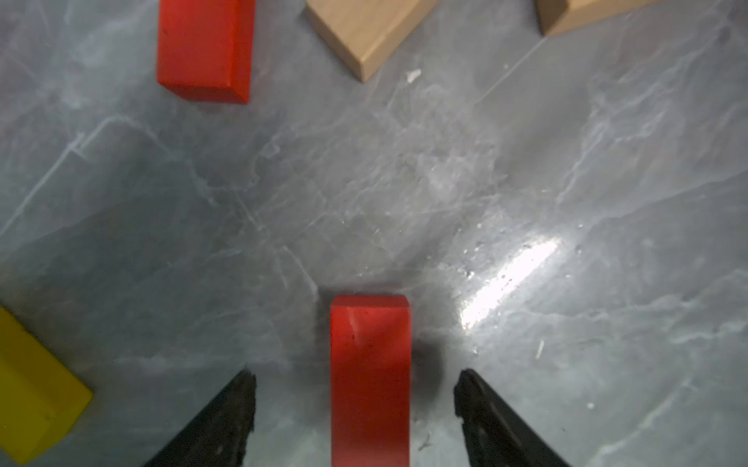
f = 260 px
Query: Give me the side offset to the red block seen at (370, 376), measured from the fingertips. In centimetres, please. Use a full sentence.
Result: The side offset from the fingertips to the red block seen at (370, 376) works out to 0.3 centimetres right.
